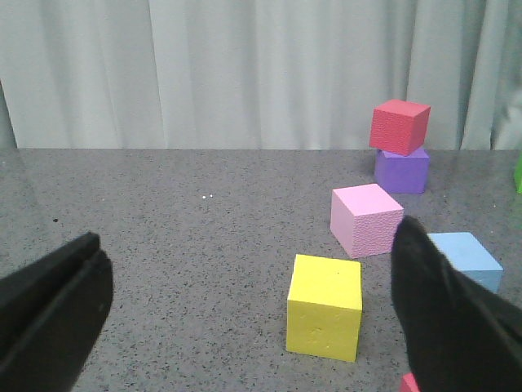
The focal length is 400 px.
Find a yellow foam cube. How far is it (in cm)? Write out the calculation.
Position in the image: (325, 294)
Opposite edges: (318, 355), (330, 259)
Size in the image = √((330 − 318)² + (355 − 259)²) = 97 px
True size ≈ 8.2 cm
Distance = focal length × true size ÷ size in the image = 400 × 8.2 ÷ 97 = 33.8 cm
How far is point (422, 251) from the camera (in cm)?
8.8
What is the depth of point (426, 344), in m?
0.085
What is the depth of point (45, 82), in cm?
71.7
